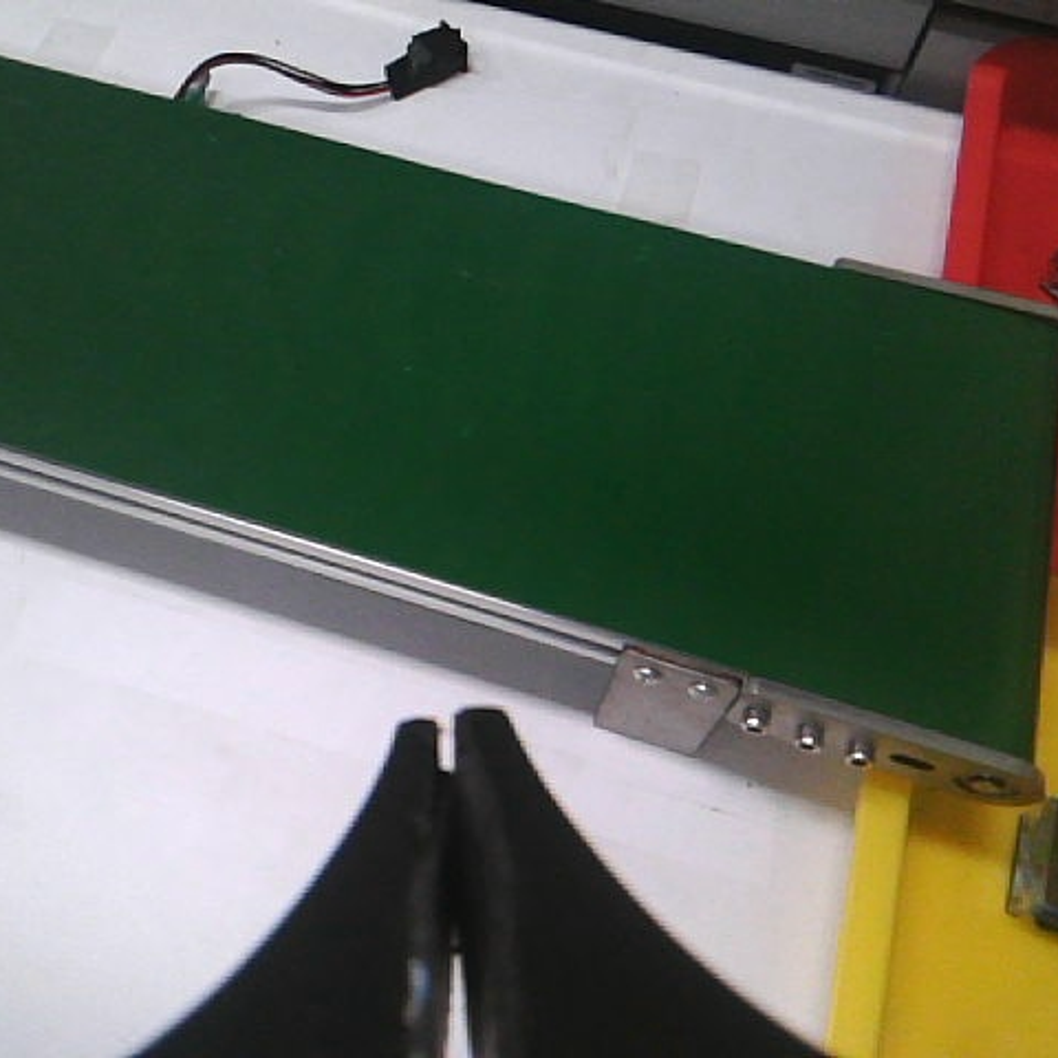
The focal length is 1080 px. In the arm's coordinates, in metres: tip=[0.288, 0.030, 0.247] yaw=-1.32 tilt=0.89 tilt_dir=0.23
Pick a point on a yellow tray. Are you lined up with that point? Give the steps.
Yellow tray: at (946, 975)
Where the gripper would land if it went straight down: (453, 994)
Gap right in the image ≈ 0.147 m
Gap up in the image ≈ 0.012 m
Image right, in the arm's axes = (cos(yaw), sin(yaw)) = (cos(-1.32), sin(-1.32)) = (0.248, -0.969)
Image up, in the arm's axes = (-sin(yaw), cos(yaw)) = (0.969, 0.248)
Move = gap right × image right + gap up × image up = 0.147 × (0.248, -0.969) + 0.012 × (0.969, 0.248) = (0.048, -0.139) m
Goal = tip + move = (0.288, 0.030) + (0.048, -0.139) = (0.336, -0.109) m
Length of the move = √(0.048² + (-0.139)²) = 0.147 m
Lined up (within 0.02 m)? 0.147 ≥ 0.02, so no
